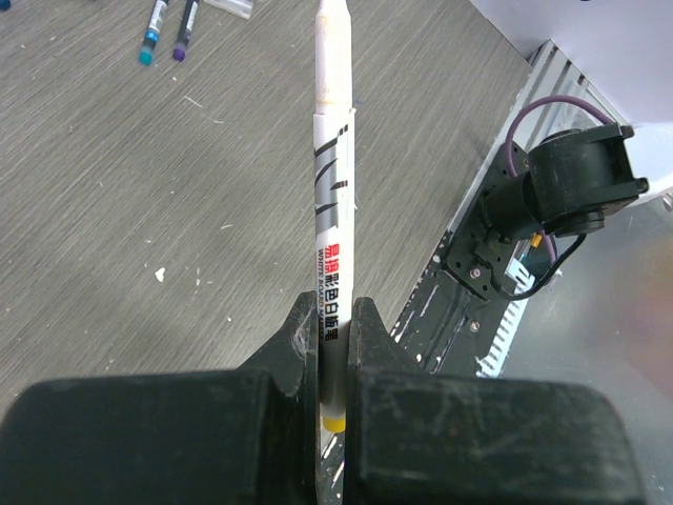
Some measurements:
lens-to-spot at pixel x=489, y=162 distance:
48.9cm
nearer the camera, the spot at pixel x=545, y=53 or the spot at pixel x=422, y=326:
the spot at pixel x=422, y=326
camera-to-spot at pixel x=591, y=19 distance:
54.3cm
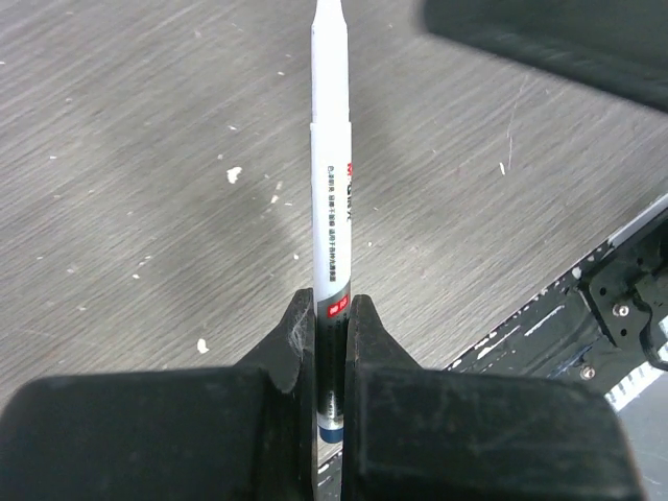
lens-to-spot at pixel x=363, y=97 distance:
26.0cm
nearer the camera, the spot at pixel x=301, y=315 or the spot at pixel x=205, y=39:
the spot at pixel x=301, y=315
camera-to-spot at pixel x=52, y=141 distance:
22.2cm
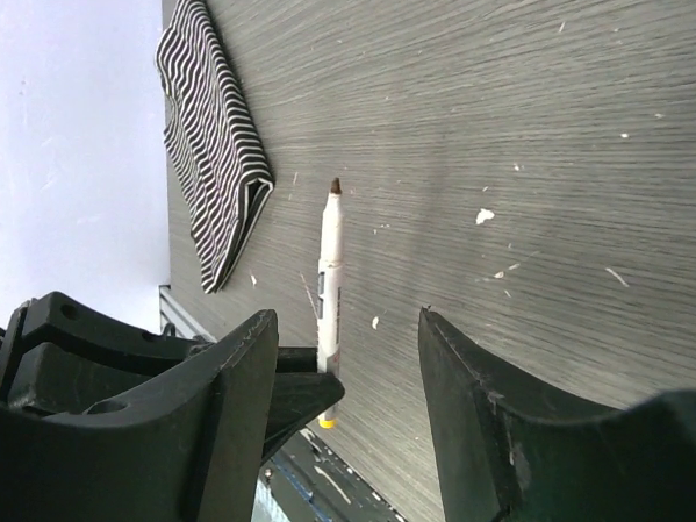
lens-to-spot at pixel x=640, y=166 distance:
15.6cm
nearer the camera, the spot at pixel x=129, y=228 or the spot at pixel x=572, y=48:
the spot at pixel x=572, y=48
camera-to-spot at pixel x=239, y=388 distance:
10.0cm
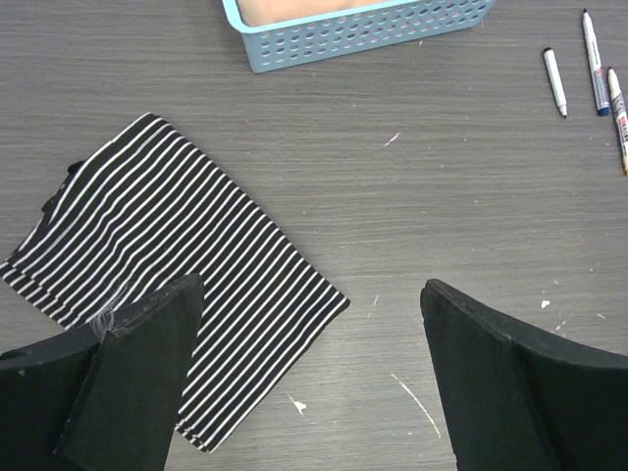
lens-to-spot at pixel x=321, y=419 distance:
37.3cm
nearer the camera, the spot at pixel x=173, y=347 or the spot at pixel x=563, y=369:
the spot at pixel x=563, y=369
camera-to-spot at pixel x=383, y=295 distance:
39.4cm
